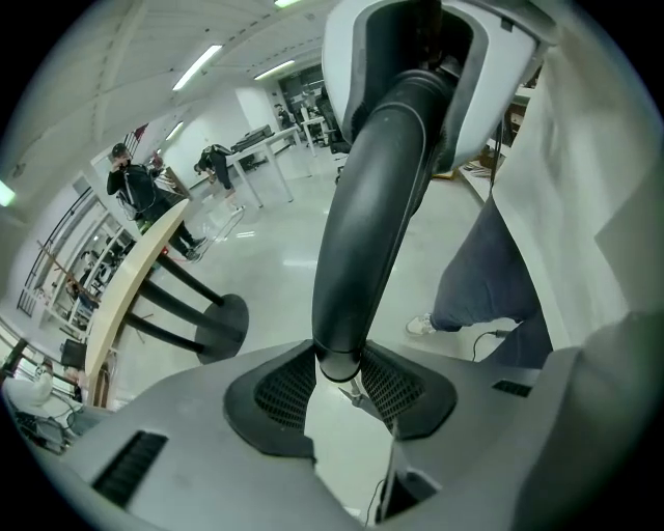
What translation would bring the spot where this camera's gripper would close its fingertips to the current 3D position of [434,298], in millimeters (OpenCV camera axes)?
(542, 131, 688)

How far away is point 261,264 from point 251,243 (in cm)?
40.3

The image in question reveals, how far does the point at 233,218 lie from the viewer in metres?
2.02

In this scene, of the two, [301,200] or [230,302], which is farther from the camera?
[301,200]

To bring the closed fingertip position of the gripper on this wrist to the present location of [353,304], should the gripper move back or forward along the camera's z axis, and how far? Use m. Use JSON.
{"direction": "back", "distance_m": 0.035}

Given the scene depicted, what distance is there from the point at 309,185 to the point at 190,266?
6.294 feet

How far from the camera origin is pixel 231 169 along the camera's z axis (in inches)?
164.91

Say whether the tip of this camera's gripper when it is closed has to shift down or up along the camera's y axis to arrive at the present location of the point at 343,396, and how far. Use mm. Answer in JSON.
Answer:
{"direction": "down", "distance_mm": 569}

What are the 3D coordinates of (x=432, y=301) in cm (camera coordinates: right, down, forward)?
(53.2, 20.0, 79.0)

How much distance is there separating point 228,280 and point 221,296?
0.16 meters

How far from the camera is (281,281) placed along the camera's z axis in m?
1.10

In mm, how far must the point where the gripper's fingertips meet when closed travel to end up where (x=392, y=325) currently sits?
769

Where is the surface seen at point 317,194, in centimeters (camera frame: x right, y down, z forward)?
(-22.2, -85.5, 179.4)

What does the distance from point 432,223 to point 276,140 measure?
1.79 metres

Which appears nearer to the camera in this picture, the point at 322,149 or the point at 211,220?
the point at 211,220

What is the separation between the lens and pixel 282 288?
106.0cm

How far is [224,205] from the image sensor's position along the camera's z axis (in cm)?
252.3

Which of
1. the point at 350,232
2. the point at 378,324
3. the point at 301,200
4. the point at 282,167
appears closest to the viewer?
the point at 350,232

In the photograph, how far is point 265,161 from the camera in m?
4.08

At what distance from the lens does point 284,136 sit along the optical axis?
1522mm

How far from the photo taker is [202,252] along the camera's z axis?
1.69m

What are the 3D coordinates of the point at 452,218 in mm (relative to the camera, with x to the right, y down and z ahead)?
(968, -394, 1113)

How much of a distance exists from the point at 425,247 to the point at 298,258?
3.086ft

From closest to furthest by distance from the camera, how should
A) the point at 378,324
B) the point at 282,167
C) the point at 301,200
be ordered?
the point at 378,324 < the point at 301,200 < the point at 282,167

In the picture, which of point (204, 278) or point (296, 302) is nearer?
point (296, 302)

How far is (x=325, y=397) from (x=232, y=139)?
604.8 cm

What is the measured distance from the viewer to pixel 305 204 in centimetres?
169.4
